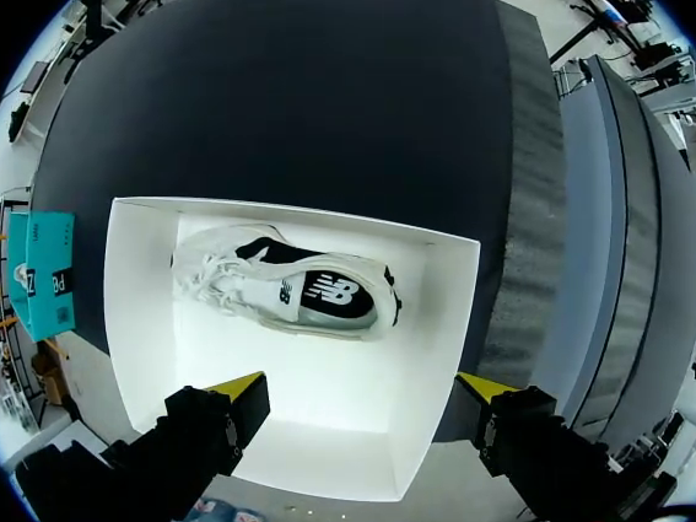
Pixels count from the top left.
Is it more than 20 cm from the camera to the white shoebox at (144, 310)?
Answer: Yes
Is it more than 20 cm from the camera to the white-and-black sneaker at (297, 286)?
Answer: Yes
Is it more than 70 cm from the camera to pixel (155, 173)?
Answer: No
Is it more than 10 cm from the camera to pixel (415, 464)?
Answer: Yes
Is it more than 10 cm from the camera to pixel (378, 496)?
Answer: Yes
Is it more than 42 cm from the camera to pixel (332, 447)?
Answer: No
